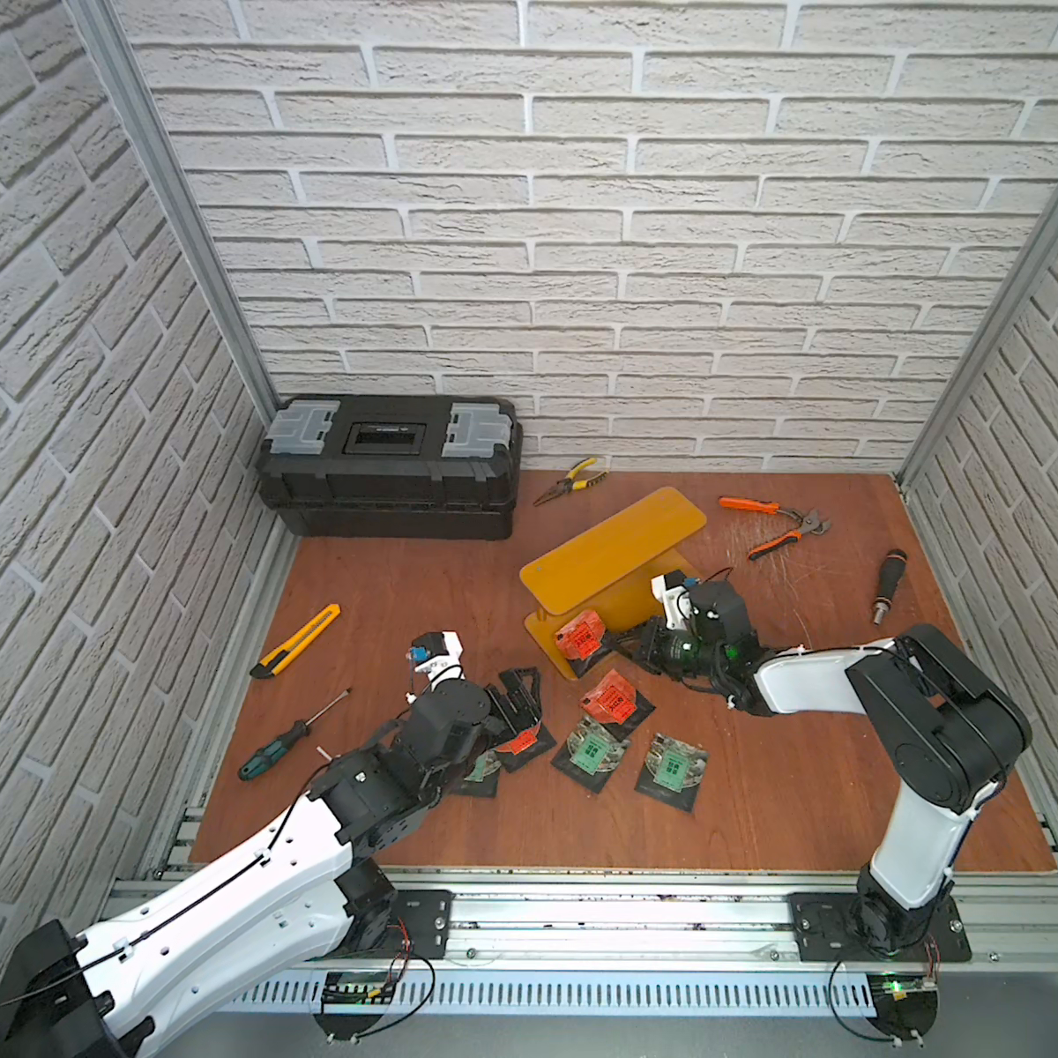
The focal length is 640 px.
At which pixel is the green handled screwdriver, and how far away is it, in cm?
(268, 756), 86.2 cm
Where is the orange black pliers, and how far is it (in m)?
(810, 524), 1.145 m
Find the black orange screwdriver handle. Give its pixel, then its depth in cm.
(895, 562), 108.0 cm
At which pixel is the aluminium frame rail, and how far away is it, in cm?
(498, 929), 76.8 cm
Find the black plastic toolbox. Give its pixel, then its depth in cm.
(435, 468), 99.8 cm
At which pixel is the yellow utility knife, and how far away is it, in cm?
(296, 639), 98.5 cm
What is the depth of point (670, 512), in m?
0.987
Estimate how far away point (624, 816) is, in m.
0.838
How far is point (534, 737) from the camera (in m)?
0.899
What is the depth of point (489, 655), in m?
0.988
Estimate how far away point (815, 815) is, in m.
0.844
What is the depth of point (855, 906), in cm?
75.8
